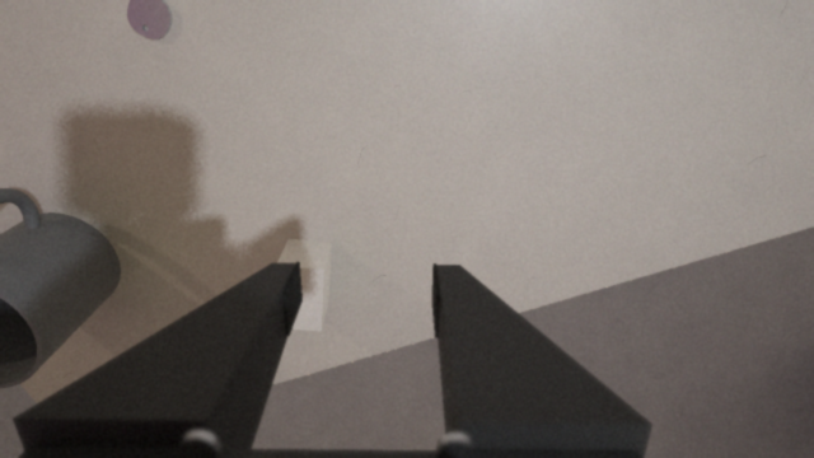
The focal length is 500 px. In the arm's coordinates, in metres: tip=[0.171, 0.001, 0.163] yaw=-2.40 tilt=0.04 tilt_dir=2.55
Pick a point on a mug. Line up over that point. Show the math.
Mug: at (47, 284)
Where the gripper would land: (388, 104)
Error right in the image ≈ -0.223 m
Error up in the image ≈ -0.106 m
Image right, in the arm's axes = (cos(yaw), sin(yaw)) = (cos(-2.40), sin(-2.40)) = (-0.737, -0.675)
Image up, in the arm's axes = (-sin(yaw), cos(yaw)) = (0.675, -0.737)
Move = error right × image right + error up × image up = -0.223 × (-0.737, -0.675) + (-0.106) × (0.675, -0.737) = (0.093, 0.229) m
Target = tip + move = (0.171, 0.001) + (0.093, 0.229) = (0.264, 0.230) m
Length of the move = √(0.093² + 0.229²) = 0.247 m
Lined up before the move (within 0.02 m)? 0.247 ≥ 0.02, so no
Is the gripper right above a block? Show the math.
Block: at (312, 280)
Where the gripper would land: (388, 104)
Error right in the image ≈ -0.054 m
Error up in the image ≈ -0.118 m
Image right, in the arm's axes = (cos(yaw), sin(yaw)) = (cos(-2.40), sin(-2.40)) = (-0.737, -0.675)
Image up, in the arm's axes = (-sin(yaw), cos(yaw)) = (0.675, -0.737)
Move = error right × image right + error up × image up = -0.054 × (-0.737, -0.675) + (-0.118) × (0.675, -0.737) = (-0.040, 0.123) m
Target = tip + move = (0.171, 0.001) + (-0.040, 0.123) = (0.131, 0.124) m
Length of the move = √((-0.040)² + 0.123²) = 0.129 m
Lined up (within 0.02 m)? 0.129 ≥ 0.02, so no
